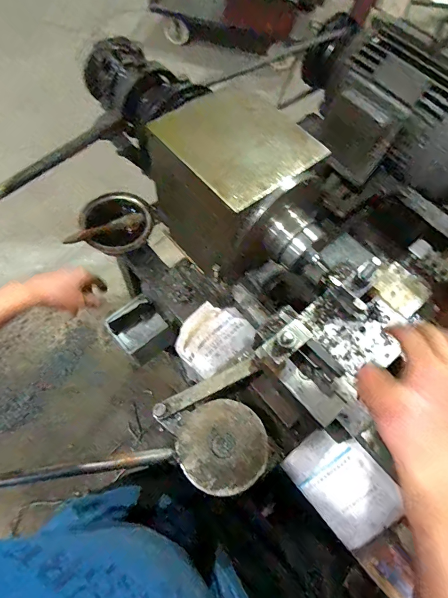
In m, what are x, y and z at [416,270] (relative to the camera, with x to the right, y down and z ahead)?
(0.287, -0.042, 0.562)

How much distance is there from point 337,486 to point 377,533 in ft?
0.246

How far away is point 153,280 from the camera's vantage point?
2.376ft

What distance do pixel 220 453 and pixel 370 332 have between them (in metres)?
0.229

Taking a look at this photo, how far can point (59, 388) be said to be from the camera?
1303 millimetres

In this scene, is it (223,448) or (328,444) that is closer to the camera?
(223,448)

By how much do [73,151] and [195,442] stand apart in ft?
1.437

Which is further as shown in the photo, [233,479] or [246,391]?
[246,391]

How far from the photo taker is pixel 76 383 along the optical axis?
4.315 feet

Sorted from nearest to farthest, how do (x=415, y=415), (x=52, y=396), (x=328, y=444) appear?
1. (x=415, y=415)
2. (x=328, y=444)
3. (x=52, y=396)

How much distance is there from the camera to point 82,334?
4.582 feet

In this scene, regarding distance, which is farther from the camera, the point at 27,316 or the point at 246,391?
the point at 27,316

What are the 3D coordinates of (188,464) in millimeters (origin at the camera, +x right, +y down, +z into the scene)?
(-39, 182, 416)

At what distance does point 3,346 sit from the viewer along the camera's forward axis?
4.435ft

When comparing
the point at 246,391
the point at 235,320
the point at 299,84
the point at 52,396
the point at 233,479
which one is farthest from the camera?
the point at 52,396

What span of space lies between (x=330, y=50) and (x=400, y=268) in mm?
435

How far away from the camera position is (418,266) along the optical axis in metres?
0.553

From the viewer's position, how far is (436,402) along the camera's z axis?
0.278 meters

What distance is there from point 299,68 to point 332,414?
0.630m

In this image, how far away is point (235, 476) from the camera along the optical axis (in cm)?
40.9

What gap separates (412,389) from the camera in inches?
11.32

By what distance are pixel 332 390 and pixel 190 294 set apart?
1.158 feet

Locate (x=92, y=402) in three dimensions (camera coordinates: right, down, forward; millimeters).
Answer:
(-455, 360, 1306)
